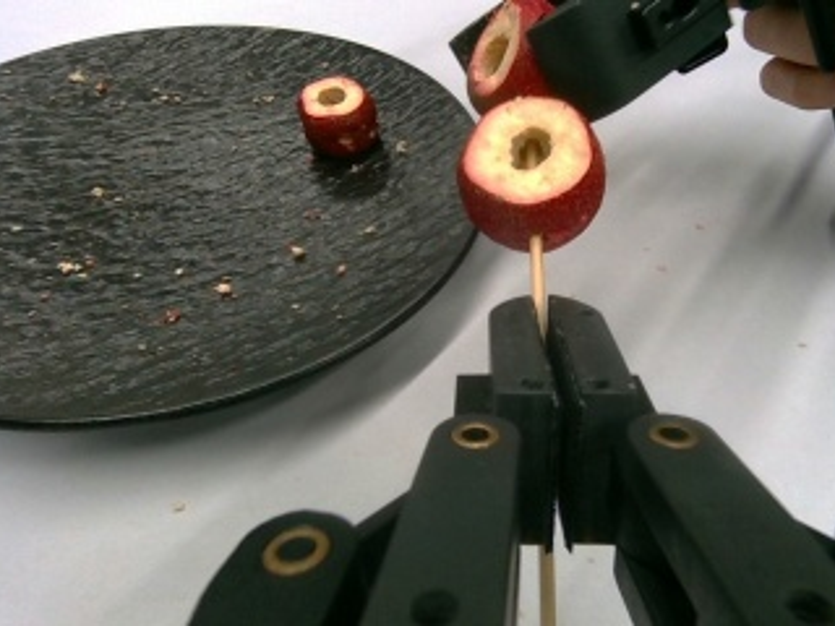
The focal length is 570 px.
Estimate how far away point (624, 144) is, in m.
0.27
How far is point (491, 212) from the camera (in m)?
0.10
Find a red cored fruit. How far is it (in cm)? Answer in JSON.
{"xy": [531, 176], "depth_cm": 9.6}
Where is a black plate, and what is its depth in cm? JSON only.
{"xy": [131, 183], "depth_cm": 20.4}
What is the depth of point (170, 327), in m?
0.16
